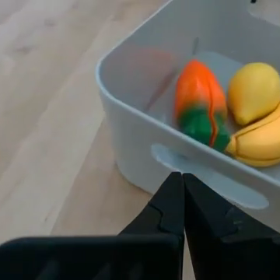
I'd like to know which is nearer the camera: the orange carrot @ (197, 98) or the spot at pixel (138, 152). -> The spot at pixel (138, 152)
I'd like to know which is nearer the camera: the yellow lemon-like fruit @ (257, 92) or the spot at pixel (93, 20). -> The yellow lemon-like fruit @ (257, 92)
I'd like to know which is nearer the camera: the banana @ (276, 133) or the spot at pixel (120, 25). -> The banana @ (276, 133)
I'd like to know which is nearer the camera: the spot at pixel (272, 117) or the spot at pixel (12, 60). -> The spot at pixel (272, 117)
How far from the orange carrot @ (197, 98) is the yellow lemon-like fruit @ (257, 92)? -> 50 millimeters
